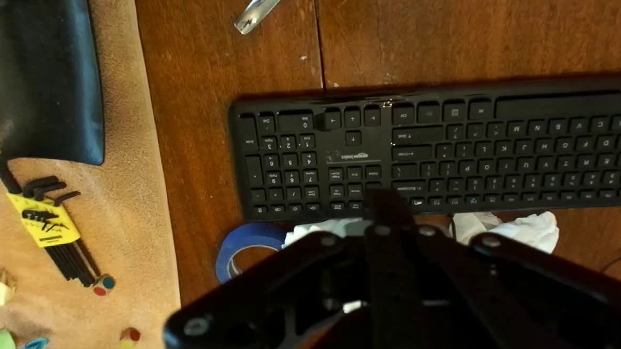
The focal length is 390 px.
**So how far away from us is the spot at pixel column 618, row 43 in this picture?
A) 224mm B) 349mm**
B

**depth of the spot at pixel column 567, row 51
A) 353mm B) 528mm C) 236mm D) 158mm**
A

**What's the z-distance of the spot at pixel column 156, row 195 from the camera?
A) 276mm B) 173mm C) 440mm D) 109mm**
C

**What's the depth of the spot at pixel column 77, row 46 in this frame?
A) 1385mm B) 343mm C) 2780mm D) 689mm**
B

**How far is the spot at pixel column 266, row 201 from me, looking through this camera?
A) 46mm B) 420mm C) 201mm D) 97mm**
B

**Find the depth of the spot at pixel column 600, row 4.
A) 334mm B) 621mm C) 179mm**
A

